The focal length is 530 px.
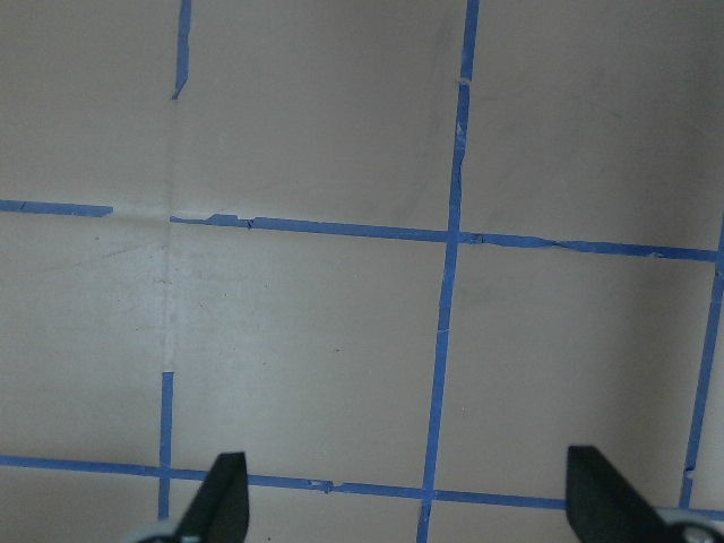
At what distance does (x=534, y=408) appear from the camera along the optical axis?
0.48 metres

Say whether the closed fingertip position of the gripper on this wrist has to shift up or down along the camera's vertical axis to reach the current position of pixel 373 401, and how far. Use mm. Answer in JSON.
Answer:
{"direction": "down", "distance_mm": 61}

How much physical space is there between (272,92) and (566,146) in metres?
0.26

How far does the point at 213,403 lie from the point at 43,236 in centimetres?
21.4

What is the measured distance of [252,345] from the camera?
47.9 cm

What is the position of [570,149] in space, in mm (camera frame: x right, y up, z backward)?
(178, 105, -455)

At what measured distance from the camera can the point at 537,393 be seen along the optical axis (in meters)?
0.48

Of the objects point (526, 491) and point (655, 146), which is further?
point (526, 491)

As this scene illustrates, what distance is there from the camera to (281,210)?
1.527 ft

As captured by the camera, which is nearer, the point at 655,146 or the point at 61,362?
the point at 655,146

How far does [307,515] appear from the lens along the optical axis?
1.623 feet

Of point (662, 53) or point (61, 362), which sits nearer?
point (662, 53)

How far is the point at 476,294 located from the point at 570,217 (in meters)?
0.11

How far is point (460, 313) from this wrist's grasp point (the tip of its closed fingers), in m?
0.32

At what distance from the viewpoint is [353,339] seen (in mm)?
477

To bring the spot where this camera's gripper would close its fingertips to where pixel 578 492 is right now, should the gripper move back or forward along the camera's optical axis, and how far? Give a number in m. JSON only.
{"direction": "back", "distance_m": 0.024}

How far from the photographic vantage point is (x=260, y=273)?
0.47 m

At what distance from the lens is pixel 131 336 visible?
0.48 m

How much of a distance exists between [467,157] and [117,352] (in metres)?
0.36

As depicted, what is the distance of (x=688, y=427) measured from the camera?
0.48 m

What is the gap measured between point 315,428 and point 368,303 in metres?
0.13

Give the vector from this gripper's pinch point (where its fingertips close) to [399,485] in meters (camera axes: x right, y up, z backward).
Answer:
(0.021, -0.142, -0.330)

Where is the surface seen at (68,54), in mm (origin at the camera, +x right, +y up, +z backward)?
(-257, 188, -454)

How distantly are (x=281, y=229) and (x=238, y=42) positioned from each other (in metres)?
0.16

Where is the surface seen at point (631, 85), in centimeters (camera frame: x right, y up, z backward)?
(22.8, 15.9, -44.8)
